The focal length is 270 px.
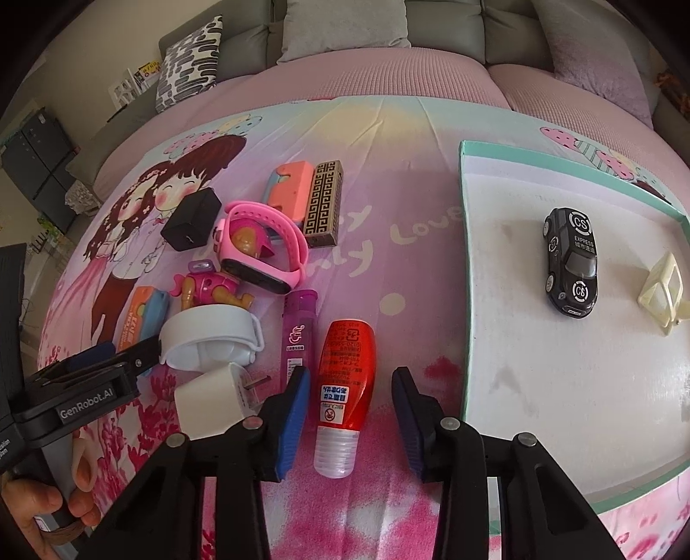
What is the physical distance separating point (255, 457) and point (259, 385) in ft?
0.24

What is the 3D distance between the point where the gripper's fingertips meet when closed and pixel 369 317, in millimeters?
35

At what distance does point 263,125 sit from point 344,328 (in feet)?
1.04

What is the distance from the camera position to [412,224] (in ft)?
0.55

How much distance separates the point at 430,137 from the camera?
0.21 m

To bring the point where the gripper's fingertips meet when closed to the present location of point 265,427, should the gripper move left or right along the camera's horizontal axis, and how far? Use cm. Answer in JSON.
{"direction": "left", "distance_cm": 2.9}

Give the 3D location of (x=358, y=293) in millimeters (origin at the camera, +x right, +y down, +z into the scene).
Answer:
(5, -6, 153)

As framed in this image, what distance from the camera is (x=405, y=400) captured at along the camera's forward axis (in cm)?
9.3

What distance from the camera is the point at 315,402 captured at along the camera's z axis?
0.12 metres

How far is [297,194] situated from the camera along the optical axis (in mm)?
178

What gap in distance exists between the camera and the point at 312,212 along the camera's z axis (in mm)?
174

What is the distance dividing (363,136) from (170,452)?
280mm

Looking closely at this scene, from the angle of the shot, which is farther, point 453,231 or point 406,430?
point 453,231

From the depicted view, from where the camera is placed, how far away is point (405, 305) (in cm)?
14.4

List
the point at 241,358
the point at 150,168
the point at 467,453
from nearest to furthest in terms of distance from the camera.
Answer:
the point at 467,453, the point at 241,358, the point at 150,168

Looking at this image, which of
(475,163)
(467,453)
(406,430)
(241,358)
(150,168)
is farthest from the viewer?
(150,168)

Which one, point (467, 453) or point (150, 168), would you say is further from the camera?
point (150, 168)

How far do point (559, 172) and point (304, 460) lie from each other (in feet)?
0.87

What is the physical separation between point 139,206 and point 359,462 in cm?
40.1

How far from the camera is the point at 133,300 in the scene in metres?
0.16

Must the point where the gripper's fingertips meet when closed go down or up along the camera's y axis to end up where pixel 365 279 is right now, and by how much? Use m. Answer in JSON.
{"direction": "up", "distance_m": 0.051}

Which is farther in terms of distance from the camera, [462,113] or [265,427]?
[462,113]

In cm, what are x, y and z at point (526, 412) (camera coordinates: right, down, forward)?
(8.9, 5.4, 10.3)

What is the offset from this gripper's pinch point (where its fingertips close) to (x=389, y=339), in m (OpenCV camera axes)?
(0.019, -0.018, 0.008)

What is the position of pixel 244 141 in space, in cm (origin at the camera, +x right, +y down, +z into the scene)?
(-13.3, -20.7, 27.0)

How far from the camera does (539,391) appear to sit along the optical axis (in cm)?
10.6

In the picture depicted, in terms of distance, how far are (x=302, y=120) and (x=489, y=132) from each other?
0.716ft
